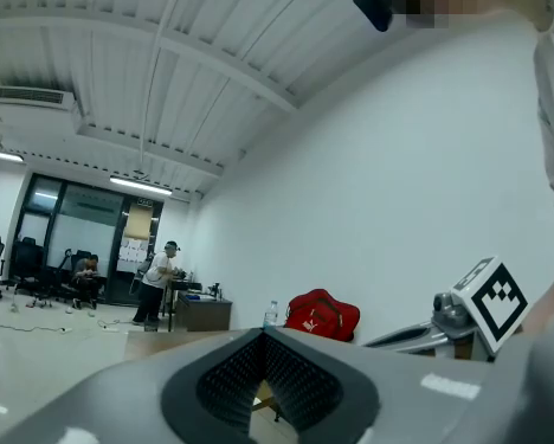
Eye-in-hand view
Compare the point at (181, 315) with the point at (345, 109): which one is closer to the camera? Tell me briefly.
Closer: the point at (345, 109)

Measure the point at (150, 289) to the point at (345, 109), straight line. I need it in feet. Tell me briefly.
roughly 10.5 ft

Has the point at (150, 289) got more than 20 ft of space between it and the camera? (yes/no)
no

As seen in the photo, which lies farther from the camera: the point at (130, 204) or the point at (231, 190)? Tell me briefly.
The point at (130, 204) is farther.

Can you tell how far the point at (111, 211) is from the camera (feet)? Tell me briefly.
Depth: 9.9 ft.

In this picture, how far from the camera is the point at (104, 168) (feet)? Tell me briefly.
The depth is 8.9 ft.

